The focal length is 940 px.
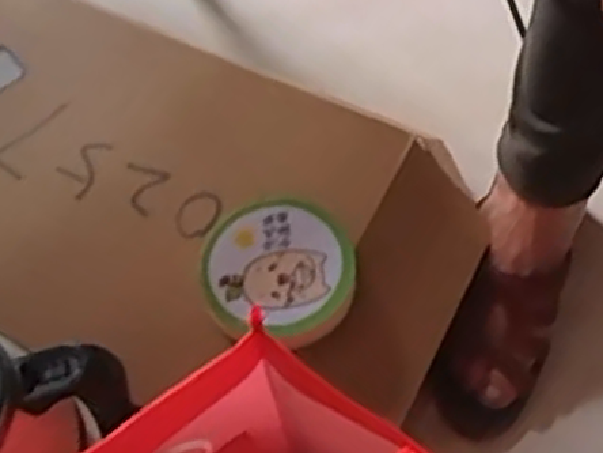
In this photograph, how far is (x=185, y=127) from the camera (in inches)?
26.93

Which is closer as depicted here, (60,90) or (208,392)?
(208,392)

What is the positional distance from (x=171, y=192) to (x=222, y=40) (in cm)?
22.9

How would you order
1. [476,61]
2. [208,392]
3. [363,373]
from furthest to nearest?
[476,61], [363,373], [208,392]

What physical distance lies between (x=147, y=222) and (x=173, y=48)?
143 millimetres

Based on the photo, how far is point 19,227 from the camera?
660 millimetres

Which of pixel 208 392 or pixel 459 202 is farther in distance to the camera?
pixel 459 202

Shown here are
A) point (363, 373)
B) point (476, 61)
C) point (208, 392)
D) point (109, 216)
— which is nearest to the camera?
point (208, 392)

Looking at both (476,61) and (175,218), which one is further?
(476,61)

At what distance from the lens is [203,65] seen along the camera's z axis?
0.705 metres

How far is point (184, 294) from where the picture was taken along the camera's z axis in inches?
24.89

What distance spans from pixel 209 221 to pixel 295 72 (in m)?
0.227

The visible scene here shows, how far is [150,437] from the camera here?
0.387 meters

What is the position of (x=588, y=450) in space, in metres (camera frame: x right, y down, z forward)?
(0.201, 0.157, 0.650)

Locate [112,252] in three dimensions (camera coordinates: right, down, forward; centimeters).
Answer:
(-12.9, 1.8, 64.9)

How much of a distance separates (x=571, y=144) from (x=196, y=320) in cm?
26.6

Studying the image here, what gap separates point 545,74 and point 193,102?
0.257 m

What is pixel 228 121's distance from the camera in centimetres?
67.8

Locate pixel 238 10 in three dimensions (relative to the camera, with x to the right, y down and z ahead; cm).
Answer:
(-5.7, -19.5, 86.0)

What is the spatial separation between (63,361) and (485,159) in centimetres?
48.5

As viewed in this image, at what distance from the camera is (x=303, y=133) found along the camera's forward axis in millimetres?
661

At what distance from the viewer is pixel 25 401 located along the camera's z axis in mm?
441

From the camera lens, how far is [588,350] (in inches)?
26.74
